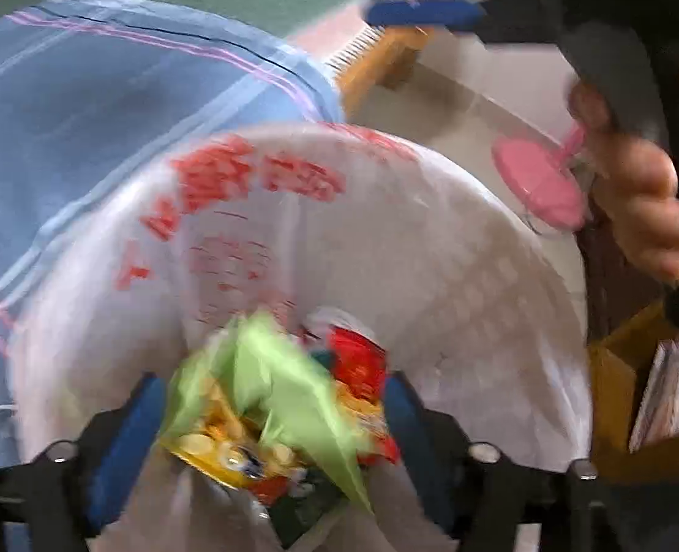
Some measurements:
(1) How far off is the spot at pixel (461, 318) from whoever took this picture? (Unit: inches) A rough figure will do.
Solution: Approximately 10 in
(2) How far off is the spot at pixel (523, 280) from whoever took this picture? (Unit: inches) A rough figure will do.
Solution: Approximately 8 in
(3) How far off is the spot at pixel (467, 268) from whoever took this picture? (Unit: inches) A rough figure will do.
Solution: Approximately 9 in
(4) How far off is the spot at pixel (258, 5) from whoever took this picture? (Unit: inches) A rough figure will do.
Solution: Approximately 19 in
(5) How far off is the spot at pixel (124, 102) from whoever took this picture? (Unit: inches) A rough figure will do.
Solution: Approximately 10 in
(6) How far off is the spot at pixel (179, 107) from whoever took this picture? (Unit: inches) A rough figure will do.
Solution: Approximately 11 in
